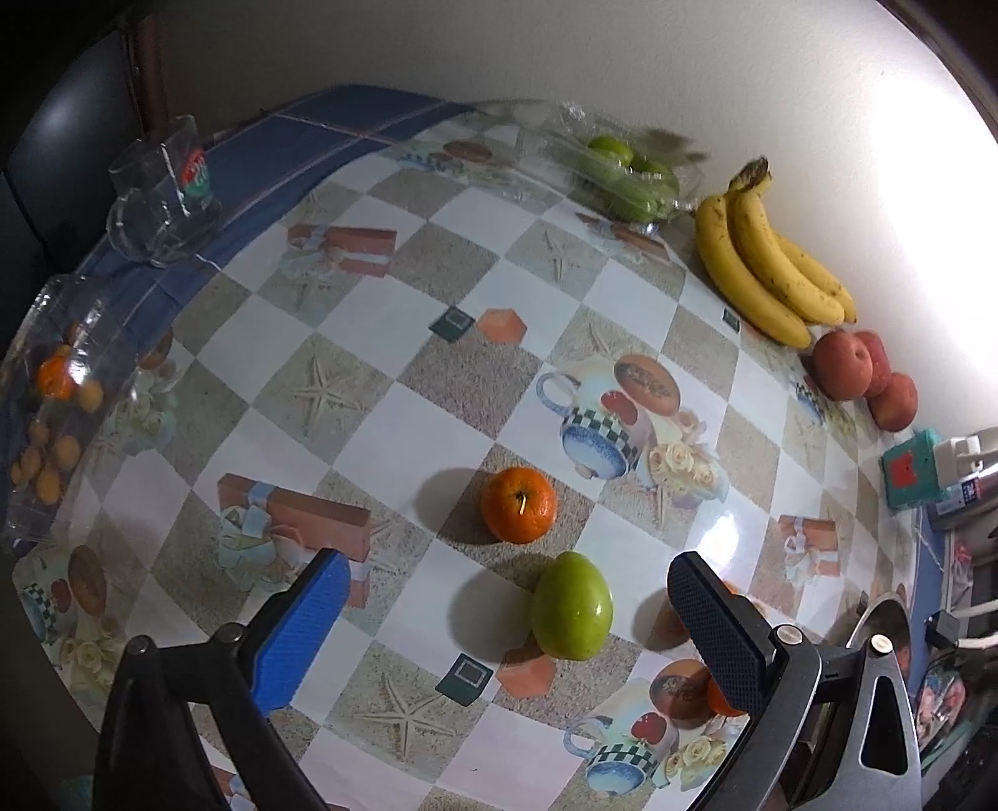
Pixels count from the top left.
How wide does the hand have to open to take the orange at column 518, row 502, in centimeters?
3.6 centimeters
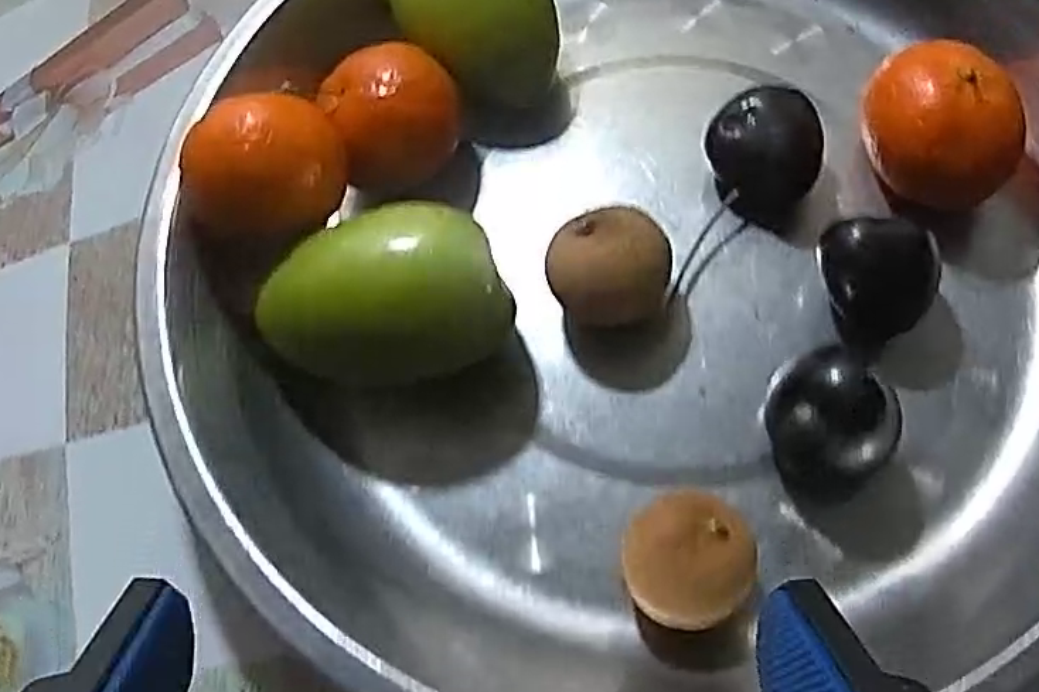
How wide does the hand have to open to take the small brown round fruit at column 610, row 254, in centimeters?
2.6 centimeters
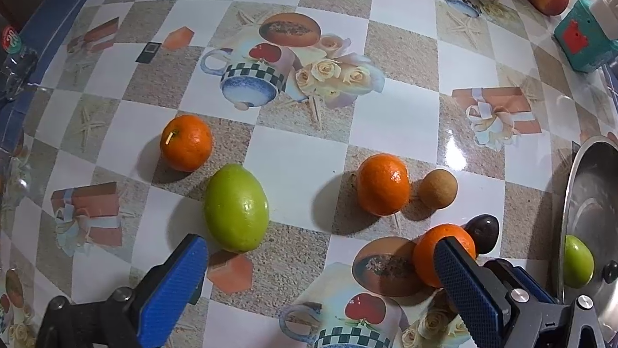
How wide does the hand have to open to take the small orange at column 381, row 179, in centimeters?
3.0 centimeters
